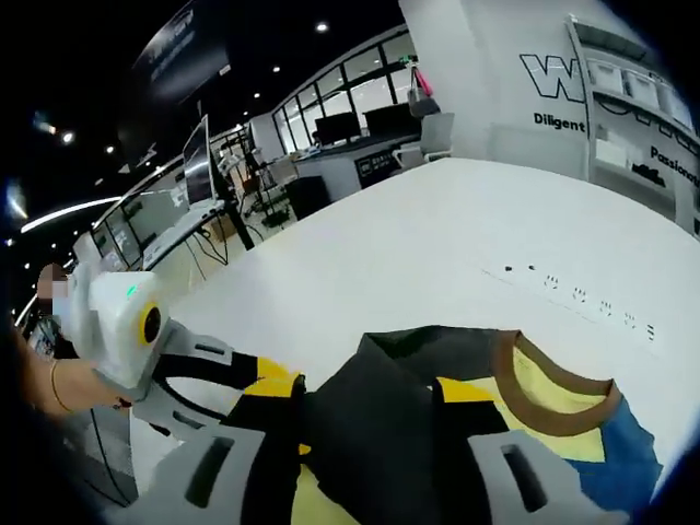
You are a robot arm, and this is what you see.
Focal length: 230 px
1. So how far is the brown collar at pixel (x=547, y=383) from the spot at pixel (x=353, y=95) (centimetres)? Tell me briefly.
448.0cm or so.
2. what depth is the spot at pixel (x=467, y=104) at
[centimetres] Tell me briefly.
Approximately 161.5cm.
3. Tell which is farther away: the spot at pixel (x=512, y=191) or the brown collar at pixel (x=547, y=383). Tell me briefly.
The spot at pixel (x=512, y=191) is deeper.
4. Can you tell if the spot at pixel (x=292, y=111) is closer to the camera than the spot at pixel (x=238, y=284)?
nope
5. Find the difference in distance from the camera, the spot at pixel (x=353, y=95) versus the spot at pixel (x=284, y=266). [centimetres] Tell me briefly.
The spot at pixel (x=353, y=95) sits 279.7cm further back.
